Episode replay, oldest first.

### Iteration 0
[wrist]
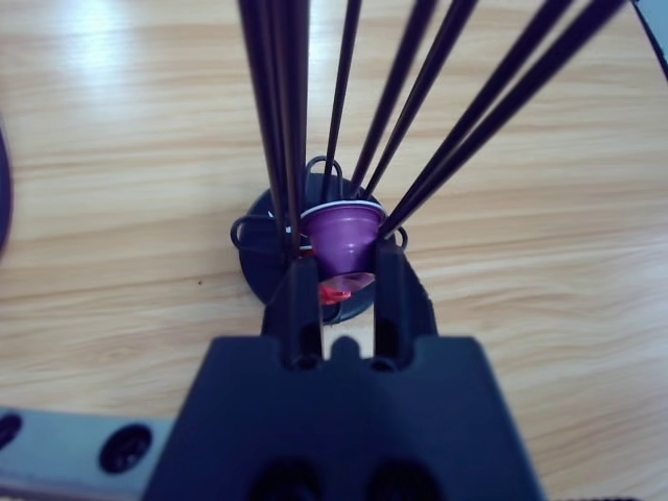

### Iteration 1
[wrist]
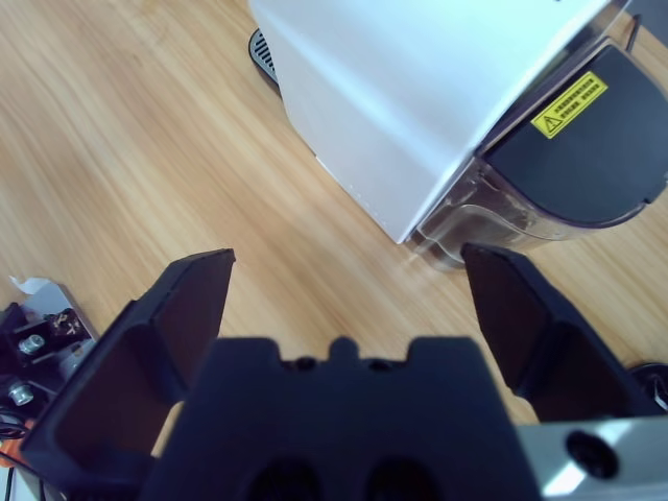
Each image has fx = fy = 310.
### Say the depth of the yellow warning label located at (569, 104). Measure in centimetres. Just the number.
14.8

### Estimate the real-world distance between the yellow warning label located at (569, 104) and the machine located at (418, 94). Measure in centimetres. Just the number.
7.4

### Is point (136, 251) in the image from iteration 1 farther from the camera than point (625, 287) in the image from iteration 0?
Yes.

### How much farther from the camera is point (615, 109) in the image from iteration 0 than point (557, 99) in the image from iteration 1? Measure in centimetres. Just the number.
15.3

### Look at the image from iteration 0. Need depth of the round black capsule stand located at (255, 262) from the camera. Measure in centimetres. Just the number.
21.5

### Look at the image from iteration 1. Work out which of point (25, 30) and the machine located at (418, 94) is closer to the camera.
machine located at (418, 94)

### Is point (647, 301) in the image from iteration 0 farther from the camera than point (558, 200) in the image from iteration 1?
Yes.

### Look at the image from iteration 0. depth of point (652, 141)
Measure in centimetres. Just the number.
30.0

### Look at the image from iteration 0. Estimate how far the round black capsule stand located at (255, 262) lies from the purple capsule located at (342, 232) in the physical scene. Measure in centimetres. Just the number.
11.2

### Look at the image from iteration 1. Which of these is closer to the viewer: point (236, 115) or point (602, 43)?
point (602, 43)

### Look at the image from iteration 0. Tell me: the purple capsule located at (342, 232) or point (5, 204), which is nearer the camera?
purple capsule located at (342, 232)

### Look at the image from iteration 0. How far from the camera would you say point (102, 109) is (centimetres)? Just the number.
23.1

